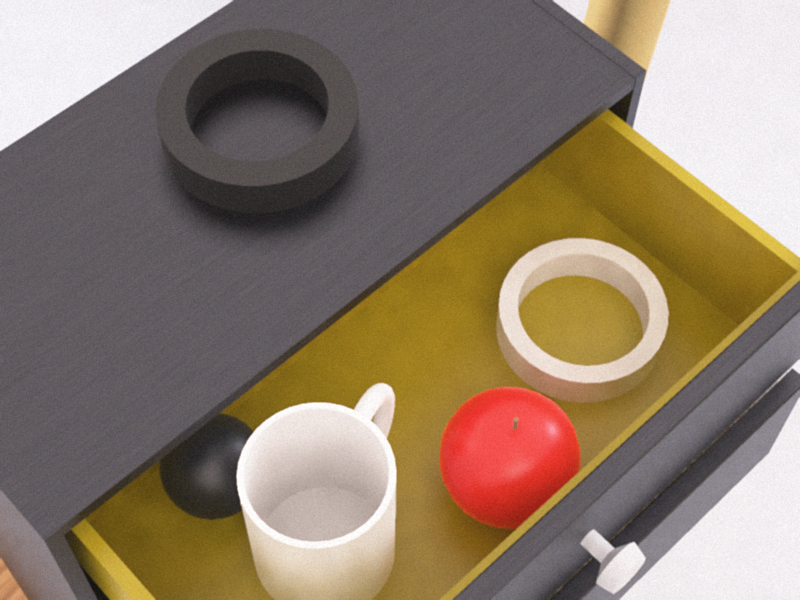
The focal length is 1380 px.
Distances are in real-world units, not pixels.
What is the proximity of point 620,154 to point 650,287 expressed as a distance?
0.08 m

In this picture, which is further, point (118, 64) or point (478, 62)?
point (118, 64)

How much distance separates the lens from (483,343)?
812 mm

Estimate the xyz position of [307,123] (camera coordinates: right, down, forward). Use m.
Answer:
(-0.051, -0.097, 0.757)

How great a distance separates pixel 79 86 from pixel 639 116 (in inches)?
38.37

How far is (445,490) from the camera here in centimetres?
76.2

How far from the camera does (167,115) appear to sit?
2.390 ft

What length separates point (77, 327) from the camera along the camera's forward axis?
2.256ft

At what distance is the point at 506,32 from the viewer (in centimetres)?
79.3

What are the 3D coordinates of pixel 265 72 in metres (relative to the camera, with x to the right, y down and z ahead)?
(-0.075, -0.126, 0.768)

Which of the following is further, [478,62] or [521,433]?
[478,62]

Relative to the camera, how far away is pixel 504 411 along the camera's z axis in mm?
712

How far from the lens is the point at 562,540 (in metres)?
0.66

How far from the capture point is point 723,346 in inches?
28.32

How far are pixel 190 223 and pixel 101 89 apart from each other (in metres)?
0.11

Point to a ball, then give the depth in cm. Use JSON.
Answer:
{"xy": [207, 469], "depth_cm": 71.0}

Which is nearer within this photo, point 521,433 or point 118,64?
point 521,433

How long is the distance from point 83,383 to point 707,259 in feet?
1.19
